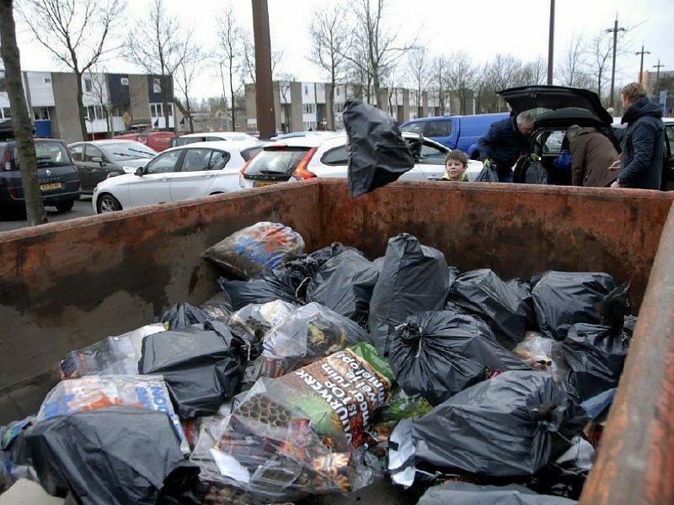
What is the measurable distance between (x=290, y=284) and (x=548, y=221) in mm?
1734

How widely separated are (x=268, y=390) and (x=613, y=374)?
5.01 feet

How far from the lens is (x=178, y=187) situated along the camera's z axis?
8.12 meters

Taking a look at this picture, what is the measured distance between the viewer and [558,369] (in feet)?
8.77

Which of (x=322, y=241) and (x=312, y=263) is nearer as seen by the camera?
(x=312, y=263)

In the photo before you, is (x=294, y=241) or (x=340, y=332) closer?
(x=340, y=332)

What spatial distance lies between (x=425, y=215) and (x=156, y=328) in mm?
2059

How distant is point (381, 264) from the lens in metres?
3.50

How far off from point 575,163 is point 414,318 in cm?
384

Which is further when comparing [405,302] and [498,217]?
[498,217]

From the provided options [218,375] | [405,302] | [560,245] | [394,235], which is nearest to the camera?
[218,375]

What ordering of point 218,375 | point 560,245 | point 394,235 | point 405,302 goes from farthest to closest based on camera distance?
point 394,235, point 560,245, point 405,302, point 218,375

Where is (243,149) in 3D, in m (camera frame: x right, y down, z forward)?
(-1.36, -1.51, 8.07)

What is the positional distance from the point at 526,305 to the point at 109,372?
2267mm

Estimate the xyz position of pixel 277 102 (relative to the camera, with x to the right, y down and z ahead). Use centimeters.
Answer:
(-646, -1635, 5991)

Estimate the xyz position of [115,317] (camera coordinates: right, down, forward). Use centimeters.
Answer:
(-126, 37, 312)

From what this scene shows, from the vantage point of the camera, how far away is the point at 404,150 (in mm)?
3211

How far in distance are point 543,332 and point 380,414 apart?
47.1 inches

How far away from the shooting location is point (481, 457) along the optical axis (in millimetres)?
1946

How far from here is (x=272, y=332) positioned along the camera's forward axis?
9.03ft

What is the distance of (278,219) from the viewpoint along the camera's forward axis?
425 centimetres

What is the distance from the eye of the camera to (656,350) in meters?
1.00

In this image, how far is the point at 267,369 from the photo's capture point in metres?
2.61
